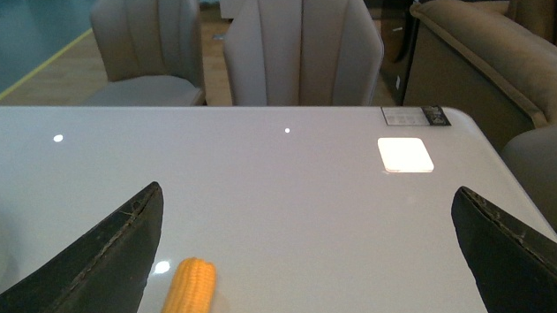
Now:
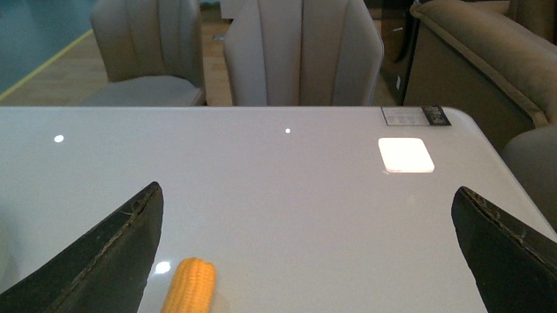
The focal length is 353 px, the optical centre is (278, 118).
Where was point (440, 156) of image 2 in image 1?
[439, 156]
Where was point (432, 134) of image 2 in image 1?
[432, 134]
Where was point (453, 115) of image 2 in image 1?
[453, 115]
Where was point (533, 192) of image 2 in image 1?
[533, 192]
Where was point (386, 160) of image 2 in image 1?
[385, 160]
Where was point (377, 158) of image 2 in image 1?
[376, 158]
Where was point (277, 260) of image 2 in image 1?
[277, 260]
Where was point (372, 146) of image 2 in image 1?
[371, 146]
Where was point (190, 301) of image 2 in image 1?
[190, 301]
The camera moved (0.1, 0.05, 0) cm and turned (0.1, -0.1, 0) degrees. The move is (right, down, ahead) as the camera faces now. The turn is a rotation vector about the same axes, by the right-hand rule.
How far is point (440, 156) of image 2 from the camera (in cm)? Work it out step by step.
Same point in image 1: (439, 156)
Lens distortion: small
Without the rotation = (439, 156) rotated by (-0.1, 0.1, 0) degrees = (440, 157)
Parallax in y = 157 - 156 = 1 px, too small to triangulate
Estimated depth ≈ 68.2 cm
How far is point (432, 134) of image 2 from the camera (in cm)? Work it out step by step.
Same point in image 1: (432, 134)
Lens distortion: small
Without the rotation = (432, 134) rotated by (-0.1, 0.1, 0) degrees = (433, 135)
Parallax in x = 433 - 432 = 1 px, too small to triangulate
Estimated depth ≈ 74.1 cm
